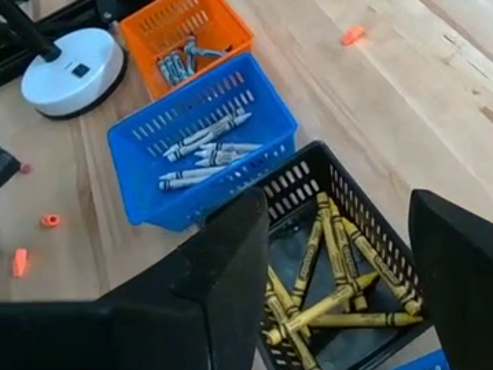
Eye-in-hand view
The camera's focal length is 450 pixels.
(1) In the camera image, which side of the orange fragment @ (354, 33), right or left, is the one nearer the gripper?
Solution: Left.
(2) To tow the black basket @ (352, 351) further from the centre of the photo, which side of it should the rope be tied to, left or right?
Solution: Right.
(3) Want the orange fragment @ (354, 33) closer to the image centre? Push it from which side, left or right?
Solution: Right.
